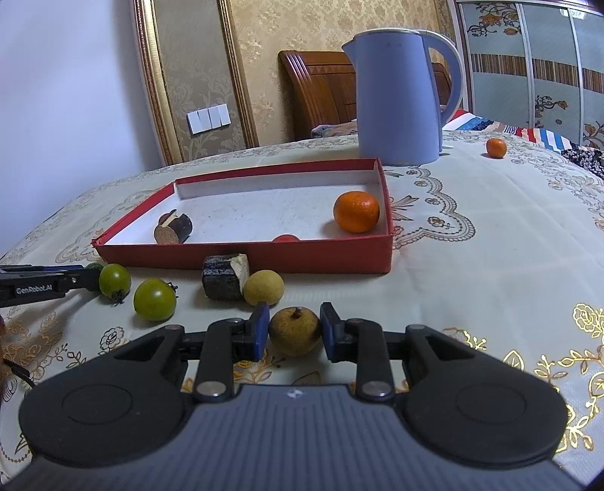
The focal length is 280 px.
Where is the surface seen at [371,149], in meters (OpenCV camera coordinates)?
(0.132, -0.153, 0.451)

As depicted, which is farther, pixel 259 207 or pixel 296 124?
pixel 296 124

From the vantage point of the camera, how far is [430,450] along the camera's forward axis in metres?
0.04

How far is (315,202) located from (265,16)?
49.48 inches

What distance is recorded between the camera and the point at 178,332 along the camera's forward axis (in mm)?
85

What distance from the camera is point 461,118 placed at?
4.785 ft

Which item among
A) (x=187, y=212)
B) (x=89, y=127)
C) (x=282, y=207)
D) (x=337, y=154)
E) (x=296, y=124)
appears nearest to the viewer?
(x=282, y=207)

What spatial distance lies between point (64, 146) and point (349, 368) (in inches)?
46.29

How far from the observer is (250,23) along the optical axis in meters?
1.01

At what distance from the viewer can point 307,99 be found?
1186 mm

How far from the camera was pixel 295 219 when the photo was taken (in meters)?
0.30

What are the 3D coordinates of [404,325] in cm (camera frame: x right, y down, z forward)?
(6.9, 5.3, 15.9)

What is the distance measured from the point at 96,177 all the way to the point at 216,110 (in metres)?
0.56

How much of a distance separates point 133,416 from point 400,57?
1.604ft

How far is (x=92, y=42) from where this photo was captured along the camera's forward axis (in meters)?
0.68

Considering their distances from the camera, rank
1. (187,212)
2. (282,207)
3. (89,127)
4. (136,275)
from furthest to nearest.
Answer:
1. (89,127)
2. (187,212)
3. (282,207)
4. (136,275)

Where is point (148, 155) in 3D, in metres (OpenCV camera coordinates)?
(-0.595, -0.343, 1.008)

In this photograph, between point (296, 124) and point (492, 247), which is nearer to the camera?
point (492, 247)

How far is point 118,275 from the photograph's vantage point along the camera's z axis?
0.744 feet

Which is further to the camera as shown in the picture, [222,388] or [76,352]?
[76,352]

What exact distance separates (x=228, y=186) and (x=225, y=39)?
3.101 feet

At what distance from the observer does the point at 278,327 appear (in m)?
0.13

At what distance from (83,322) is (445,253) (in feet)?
1.09
